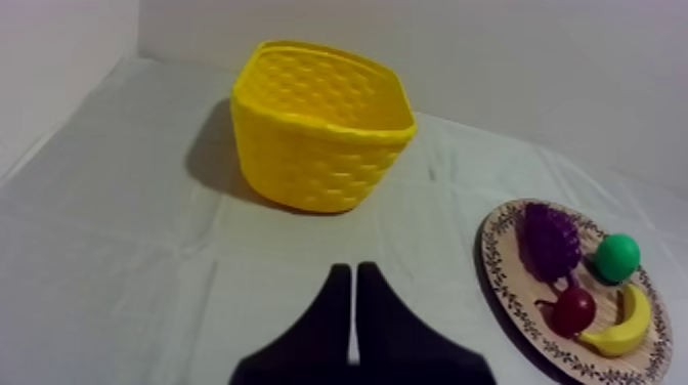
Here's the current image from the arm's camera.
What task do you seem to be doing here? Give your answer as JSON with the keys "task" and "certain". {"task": "possibly moving fruit between the plate and the basket", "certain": false}
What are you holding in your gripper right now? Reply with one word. Nothing
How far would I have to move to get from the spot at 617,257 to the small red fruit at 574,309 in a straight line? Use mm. 153
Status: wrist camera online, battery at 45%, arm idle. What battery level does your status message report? My battery is at 45%.
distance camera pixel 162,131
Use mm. 480
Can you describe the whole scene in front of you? A table covered with a pale cloth stands against plain, light walls, with an empty-looking yellow woven-style basket towards the back. To the right is a round wooden plate with a dark patterned rim, holding purple grapes, a banana, a small dark red fruit and a round green item. My dark gripper fingers reach in from the bottom of the view.
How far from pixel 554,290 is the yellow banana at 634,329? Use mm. 116
